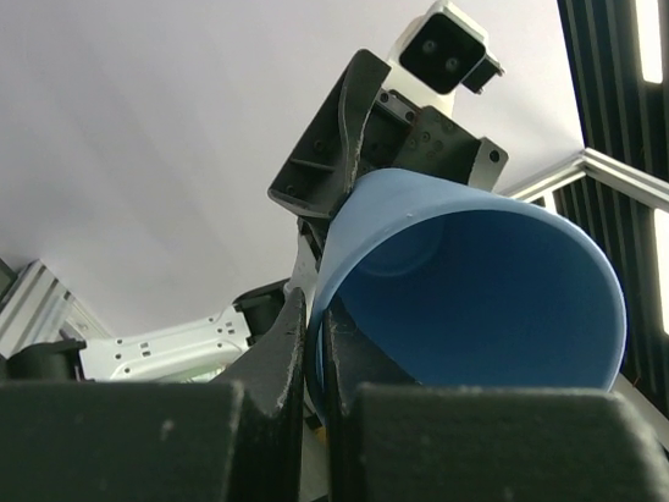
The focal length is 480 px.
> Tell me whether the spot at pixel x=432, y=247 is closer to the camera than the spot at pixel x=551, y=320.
no
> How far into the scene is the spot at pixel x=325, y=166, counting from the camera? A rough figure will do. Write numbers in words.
two hundred forty-six millimetres
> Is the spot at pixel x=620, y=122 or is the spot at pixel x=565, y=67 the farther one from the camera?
the spot at pixel x=620, y=122
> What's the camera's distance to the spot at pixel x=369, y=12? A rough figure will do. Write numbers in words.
six hundred eighty-two millimetres
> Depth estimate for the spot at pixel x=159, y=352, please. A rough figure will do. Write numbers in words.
five hundred forty-two millimetres
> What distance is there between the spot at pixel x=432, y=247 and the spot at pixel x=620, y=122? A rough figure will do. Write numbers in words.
two thousand eight hundred six millimetres
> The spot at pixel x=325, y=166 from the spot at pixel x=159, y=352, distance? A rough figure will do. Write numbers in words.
three hundred eighty-eight millimetres
